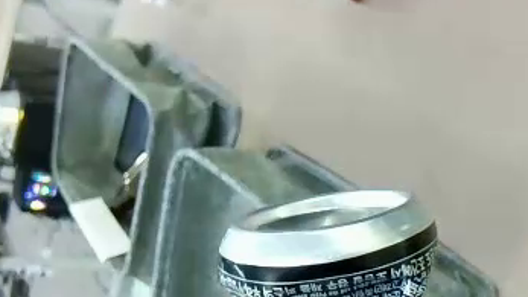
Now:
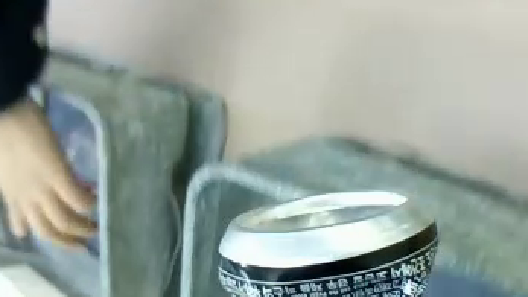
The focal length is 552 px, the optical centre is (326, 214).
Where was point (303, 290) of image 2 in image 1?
moved
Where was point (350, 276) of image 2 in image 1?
moved
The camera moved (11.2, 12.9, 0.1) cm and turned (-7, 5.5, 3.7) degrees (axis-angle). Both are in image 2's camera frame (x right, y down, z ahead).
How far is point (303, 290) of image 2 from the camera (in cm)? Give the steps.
In image 1: it moved, so can't triangulate
Depth ≈ 11.7 cm
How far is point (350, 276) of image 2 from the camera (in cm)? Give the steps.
In image 1: it moved, so can't triangulate
Depth ≈ 11.6 cm
